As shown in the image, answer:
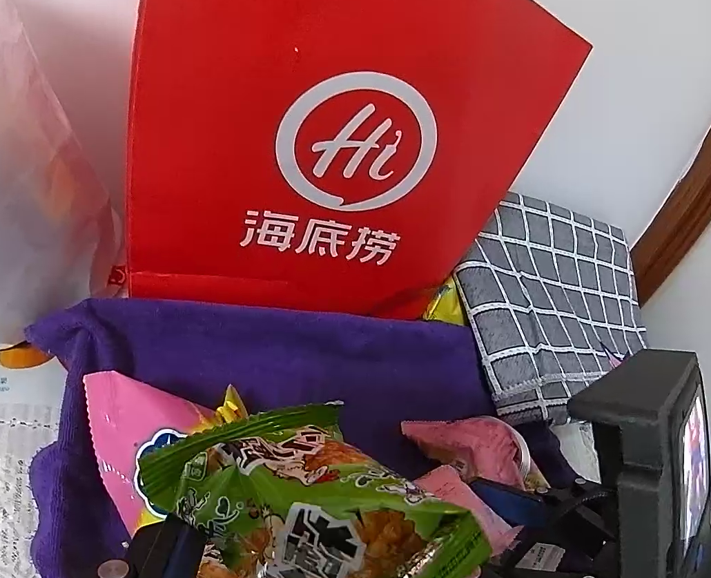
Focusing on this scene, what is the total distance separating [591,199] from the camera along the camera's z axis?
1.610 ft

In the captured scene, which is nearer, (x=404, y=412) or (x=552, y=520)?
(x=552, y=520)

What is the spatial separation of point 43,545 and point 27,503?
46 mm

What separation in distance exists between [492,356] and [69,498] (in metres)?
0.292

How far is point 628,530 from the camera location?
0.093 m

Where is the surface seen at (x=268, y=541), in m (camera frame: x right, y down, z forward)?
(-0.017, 0.050, 0.072)

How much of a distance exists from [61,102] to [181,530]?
311 millimetres

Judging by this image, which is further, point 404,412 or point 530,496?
point 404,412

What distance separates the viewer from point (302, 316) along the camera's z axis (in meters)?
0.277

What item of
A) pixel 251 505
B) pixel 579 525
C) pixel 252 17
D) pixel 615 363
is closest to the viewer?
pixel 251 505

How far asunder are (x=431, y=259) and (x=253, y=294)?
0.122 meters

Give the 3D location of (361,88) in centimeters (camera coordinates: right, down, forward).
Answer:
(0.6, -9.7, 18.8)

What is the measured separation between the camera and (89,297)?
0.239 meters

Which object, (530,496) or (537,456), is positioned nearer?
(530,496)

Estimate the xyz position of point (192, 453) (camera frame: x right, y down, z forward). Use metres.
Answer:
(-0.038, 0.038, 0.089)

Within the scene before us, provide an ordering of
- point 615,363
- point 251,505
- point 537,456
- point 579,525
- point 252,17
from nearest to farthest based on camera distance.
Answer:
point 251,505
point 252,17
point 579,525
point 537,456
point 615,363

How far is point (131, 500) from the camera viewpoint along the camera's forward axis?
0.145 metres

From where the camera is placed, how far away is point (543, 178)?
1.456 ft

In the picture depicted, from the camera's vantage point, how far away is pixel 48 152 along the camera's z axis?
17.5 centimetres

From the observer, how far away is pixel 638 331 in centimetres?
47.8

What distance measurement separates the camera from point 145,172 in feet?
0.618

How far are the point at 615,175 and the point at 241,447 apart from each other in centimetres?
56.5

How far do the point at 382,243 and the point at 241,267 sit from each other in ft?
0.290
